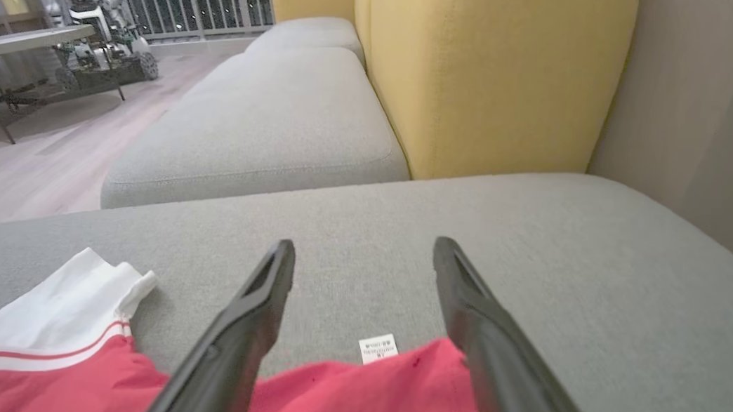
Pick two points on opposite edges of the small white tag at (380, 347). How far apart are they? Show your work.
True size ≈ 2.5 cm
Edges: (361, 352), (395, 344)
Size in pixels = √((395 − 361)² + (352 − 344)²) = 35 px
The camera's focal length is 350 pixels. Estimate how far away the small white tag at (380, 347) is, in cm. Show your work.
Distance = focal length × true size ÷ size in pixels = 350 × 2.5 ÷ 35 = 25.0 cm
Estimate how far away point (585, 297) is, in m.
0.28
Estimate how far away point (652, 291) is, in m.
0.29
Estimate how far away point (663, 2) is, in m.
0.44
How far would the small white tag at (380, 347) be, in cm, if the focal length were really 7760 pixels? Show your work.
Distance = focal length × true size ÷ size in pixels = 7760 × 2.5 ÷ 35 = 554.3 cm
